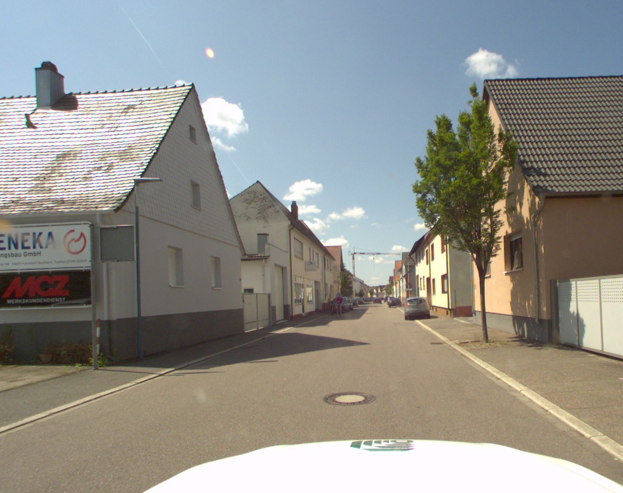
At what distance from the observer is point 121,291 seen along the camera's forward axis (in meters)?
11.1

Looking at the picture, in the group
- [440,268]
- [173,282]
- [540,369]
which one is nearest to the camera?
[540,369]

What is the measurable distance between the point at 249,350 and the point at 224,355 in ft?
3.51

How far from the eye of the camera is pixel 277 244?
1138 inches

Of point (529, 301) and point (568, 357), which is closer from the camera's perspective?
point (568, 357)

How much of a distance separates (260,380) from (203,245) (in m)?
9.19

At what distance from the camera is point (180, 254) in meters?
14.1

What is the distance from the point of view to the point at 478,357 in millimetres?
8388

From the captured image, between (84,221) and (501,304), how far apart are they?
43.8ft

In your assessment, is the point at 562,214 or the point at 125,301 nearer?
the point at 562,214

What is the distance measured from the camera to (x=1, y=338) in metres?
11.3

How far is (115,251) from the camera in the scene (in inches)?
394

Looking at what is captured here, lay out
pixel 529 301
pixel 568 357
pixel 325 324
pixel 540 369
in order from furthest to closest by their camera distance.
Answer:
pixel 325 324
pixel 529 301
pixel 568 357
pixel 540 369

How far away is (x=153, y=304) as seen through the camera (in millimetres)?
12294

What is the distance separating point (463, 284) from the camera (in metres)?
22.7

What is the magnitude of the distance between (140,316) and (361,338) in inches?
286

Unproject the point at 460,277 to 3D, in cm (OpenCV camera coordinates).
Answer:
(937, 190, 2284)

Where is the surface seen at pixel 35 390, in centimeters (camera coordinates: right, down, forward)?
(-493, 264, 774)

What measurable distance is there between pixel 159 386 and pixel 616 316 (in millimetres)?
9137

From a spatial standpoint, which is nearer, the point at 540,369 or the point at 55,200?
the point at 540,369

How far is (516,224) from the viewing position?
11.9 metres

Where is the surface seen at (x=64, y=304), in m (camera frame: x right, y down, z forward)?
(-6.18, 1.55, 11.05)

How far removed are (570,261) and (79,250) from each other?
12981 mm
